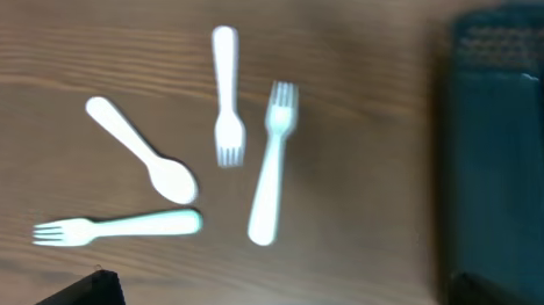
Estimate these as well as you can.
Would the white handle at pixel (x=224, y=36) survive a crop that discards everything to the left of the gripper? Format: JSON Answer: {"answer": "no"}
If the gripper and the white handle at pixel (x=224, y=36) were listed in the camera's left-to-right order, would the white handle at pixel (x=224, y=36) come last? Format: JSON Answer: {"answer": "no"}
